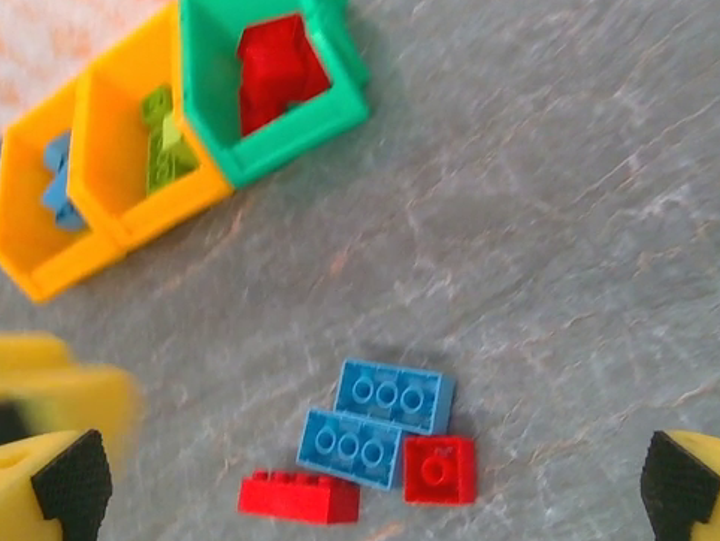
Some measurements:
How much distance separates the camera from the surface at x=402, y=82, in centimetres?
42.5 centimetres
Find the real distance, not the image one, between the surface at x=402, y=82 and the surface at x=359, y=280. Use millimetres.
152 millimetres
